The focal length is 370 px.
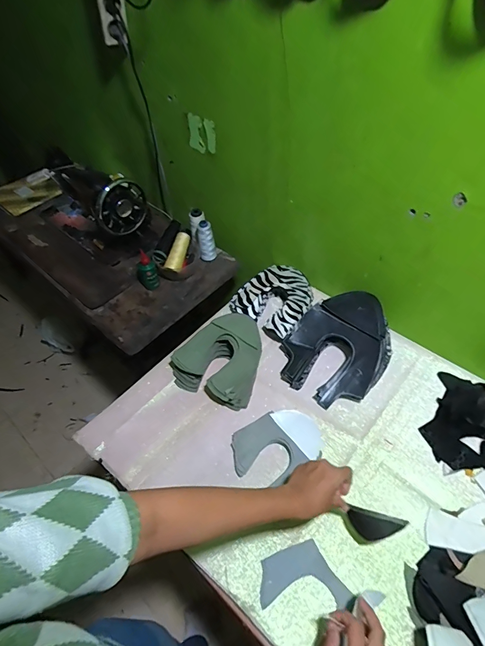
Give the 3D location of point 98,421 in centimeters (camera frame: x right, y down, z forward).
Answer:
(-28.9, 19.9, 74.8)

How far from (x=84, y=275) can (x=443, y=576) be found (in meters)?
0.977

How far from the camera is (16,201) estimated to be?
1295 millimetres

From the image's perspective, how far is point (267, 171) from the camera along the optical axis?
2.799ft

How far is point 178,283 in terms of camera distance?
39.37 inches

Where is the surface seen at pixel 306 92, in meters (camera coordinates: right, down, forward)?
(0.117, -0.420, 0.676)

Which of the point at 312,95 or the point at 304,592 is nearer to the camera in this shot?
the point at 304,592

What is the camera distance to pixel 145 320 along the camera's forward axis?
0.922 metres

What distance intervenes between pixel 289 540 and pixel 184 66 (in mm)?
1025

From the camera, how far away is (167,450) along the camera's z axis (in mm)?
716

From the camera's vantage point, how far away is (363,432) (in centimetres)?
70.0

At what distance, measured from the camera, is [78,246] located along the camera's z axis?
3.656 ft

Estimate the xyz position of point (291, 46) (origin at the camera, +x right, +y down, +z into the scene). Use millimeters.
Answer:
(82, -463, 622)

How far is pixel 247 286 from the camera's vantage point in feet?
2.857

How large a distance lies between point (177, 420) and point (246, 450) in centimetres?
15.3

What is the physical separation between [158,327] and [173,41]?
0.655 m

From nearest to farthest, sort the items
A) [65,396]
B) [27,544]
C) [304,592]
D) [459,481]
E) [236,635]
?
[27,544] < [304,592] < [459,481] < [236,635] < [65,396]

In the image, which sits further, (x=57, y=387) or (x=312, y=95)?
(x=57, y=387)

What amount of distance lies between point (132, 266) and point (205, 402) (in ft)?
1.616

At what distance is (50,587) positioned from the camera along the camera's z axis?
252 mm

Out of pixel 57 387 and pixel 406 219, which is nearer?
pixel 406 219

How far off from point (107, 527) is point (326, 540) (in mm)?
419

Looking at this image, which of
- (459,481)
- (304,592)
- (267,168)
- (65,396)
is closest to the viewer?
(304,592)
